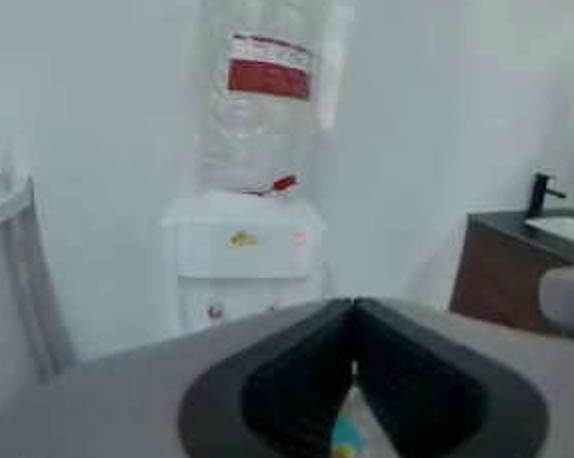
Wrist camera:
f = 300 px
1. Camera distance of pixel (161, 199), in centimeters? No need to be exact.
I'd say 73 centimeters.
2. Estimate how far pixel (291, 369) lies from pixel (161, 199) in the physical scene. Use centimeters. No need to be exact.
Roughly 72 centimeters in a straight line.
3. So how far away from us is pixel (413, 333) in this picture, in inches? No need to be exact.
That's 3 inches.
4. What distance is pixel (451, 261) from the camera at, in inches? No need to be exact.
It's 40 inches away.
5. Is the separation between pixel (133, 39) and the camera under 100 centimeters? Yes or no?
Yes
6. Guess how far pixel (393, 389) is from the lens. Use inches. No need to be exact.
About 4 inches.
